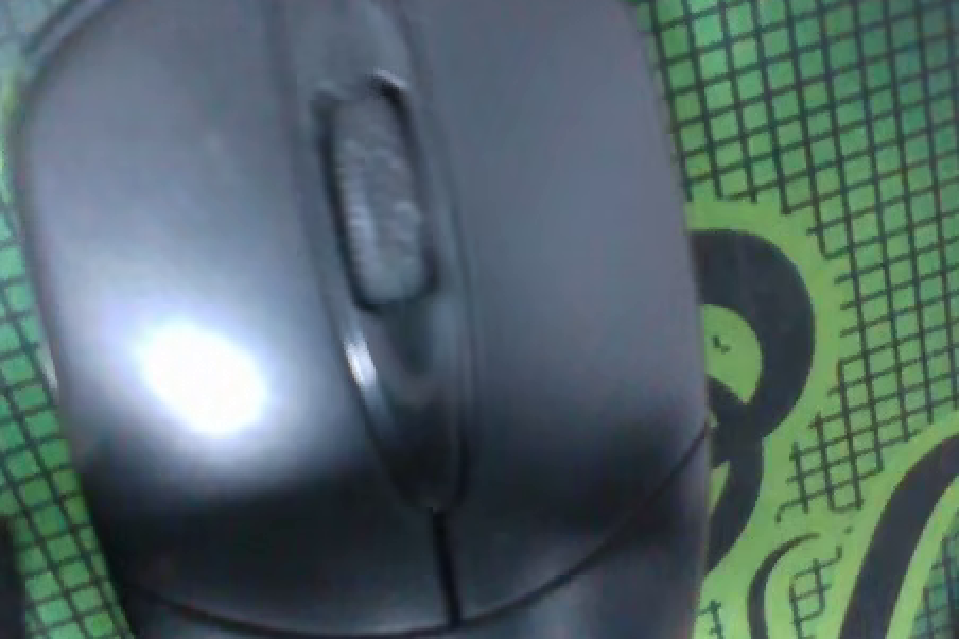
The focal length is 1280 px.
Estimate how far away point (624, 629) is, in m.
0.121
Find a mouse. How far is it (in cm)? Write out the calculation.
Pixel: (351, 194)
Edge pixels: (56, 393), (696, 296)
Size in pixels = sqrt((696 - 56)**2 + (393 - 296)**2) = 647 px
True size ~ 5.8 cm
Depth = focal length * true size / size in pixels = 1280 * 5.8 / 647 = 11.5 cm
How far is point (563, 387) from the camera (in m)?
0.113
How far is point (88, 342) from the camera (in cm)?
10.7
